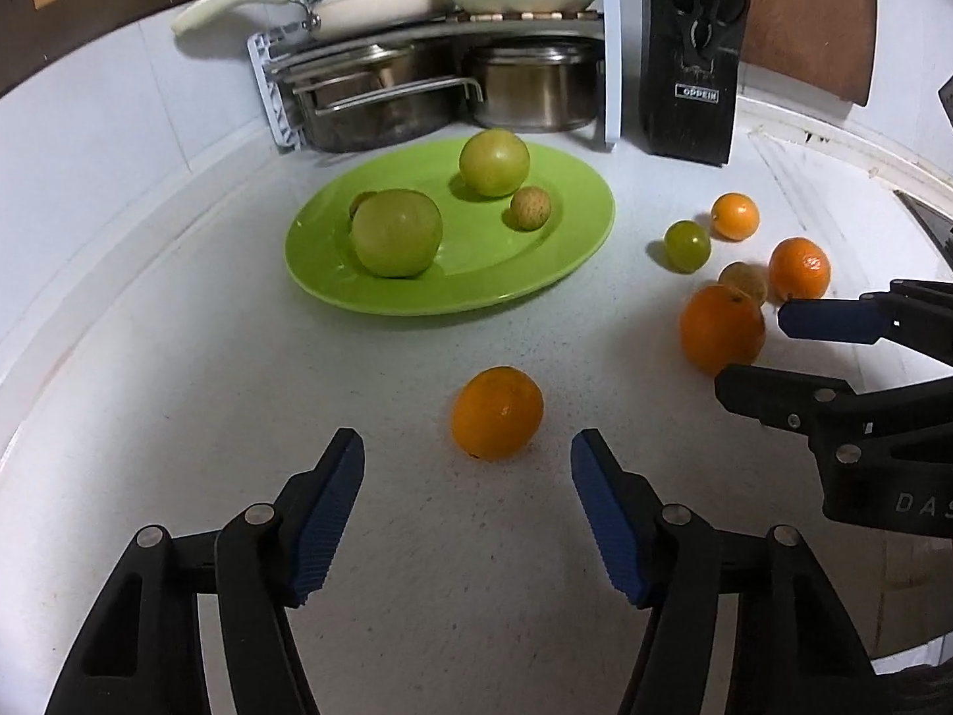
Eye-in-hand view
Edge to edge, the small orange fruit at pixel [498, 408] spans 3 centimeters.
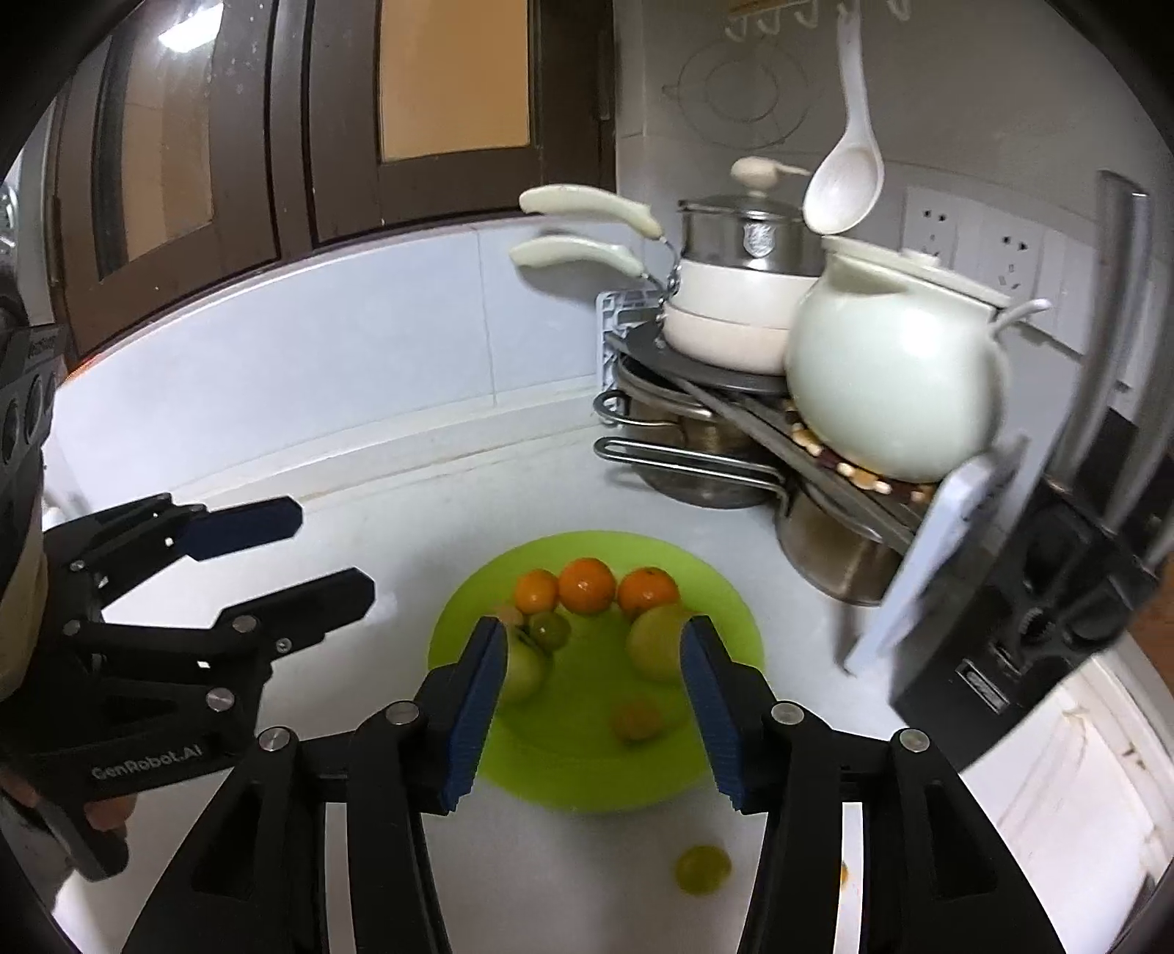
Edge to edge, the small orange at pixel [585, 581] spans 4 centimeters.
